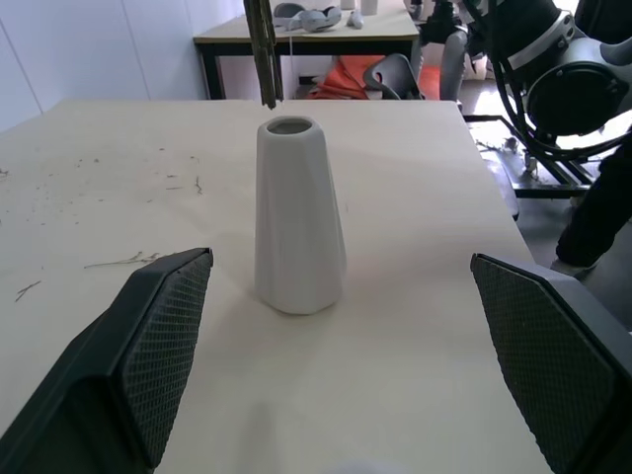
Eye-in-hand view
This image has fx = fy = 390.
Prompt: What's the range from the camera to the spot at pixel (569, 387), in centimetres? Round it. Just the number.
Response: 7

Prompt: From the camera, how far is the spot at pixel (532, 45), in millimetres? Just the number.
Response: 309

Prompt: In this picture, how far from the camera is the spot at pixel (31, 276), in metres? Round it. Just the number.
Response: 0.35

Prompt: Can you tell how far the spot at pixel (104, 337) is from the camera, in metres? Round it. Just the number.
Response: 0.06

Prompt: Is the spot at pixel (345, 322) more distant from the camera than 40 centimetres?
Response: no

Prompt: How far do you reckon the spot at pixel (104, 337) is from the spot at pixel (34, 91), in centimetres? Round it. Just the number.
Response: 92

